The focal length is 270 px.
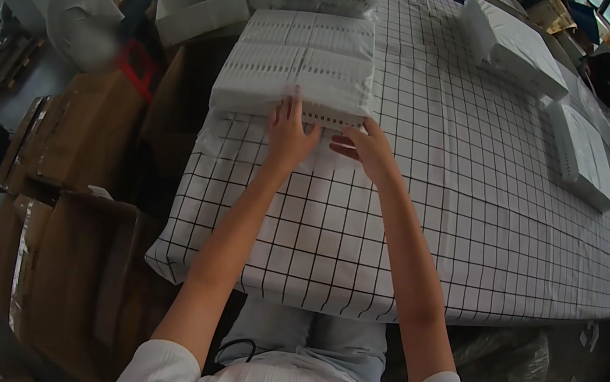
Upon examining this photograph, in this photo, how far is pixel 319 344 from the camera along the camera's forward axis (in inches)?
19.71

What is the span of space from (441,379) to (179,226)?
1.617 feet

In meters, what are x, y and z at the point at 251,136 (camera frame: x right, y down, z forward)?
(-0.109, -0.114, 0.539)

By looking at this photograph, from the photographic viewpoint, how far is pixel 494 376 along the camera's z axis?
44.9 centimetres

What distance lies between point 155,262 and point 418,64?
2.591 feet

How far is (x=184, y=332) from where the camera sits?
249 millimetres

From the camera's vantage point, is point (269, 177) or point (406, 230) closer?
point (406, 230)

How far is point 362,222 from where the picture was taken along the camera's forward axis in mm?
479

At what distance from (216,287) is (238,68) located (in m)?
0.426

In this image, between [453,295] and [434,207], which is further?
[434,207]

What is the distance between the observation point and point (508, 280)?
43.2 cm

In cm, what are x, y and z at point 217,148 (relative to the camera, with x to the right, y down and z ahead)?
(-17.7, -9.0, 52.5)

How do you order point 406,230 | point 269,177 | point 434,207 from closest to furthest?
point 406,230
point 269,177
point 434,207

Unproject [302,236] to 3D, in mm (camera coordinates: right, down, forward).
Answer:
(-4, 80, 470)

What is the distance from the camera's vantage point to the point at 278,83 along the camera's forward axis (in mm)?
495

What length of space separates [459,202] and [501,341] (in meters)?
0.404

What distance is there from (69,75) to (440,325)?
1.526 meters

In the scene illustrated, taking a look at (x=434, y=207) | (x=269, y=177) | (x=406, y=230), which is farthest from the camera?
(x=434, y=207)

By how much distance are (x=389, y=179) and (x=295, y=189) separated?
0.642 ft

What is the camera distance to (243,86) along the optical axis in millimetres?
493

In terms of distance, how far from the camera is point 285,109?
458mm

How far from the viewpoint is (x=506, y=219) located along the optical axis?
0.481 m
